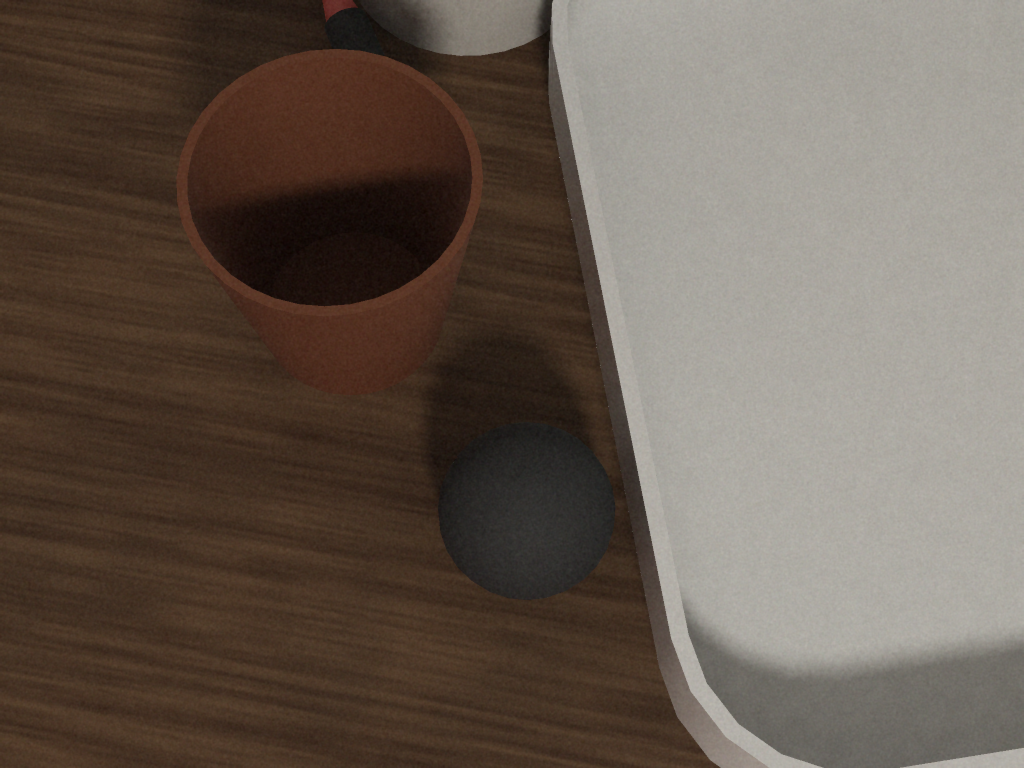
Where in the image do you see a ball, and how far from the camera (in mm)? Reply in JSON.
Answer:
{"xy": [526, 511], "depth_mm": 462}

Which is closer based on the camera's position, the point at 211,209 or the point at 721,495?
the point at 211,209

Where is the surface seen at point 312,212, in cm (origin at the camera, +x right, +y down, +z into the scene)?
(-6.4, -5.5, 53.4)

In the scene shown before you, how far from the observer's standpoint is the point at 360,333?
46.4cm

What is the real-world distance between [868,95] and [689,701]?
22.9cm

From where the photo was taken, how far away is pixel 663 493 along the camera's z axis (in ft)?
1.689

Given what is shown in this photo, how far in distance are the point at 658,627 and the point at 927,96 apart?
216 mm

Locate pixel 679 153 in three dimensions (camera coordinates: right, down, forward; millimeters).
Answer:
(57, -78, 562)

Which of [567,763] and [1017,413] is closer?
[567,763]

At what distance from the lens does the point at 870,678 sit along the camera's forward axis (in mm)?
493

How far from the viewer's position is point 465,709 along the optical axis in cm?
49.1

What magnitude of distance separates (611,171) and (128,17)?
0.180 m

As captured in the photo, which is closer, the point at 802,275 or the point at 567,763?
the point at 567,763

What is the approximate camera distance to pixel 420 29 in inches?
22.46

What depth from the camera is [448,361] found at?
53.5 centimetres

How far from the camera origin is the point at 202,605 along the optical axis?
50.2 cm

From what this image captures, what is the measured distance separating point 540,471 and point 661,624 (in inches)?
2.32

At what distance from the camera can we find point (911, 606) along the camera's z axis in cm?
50.2
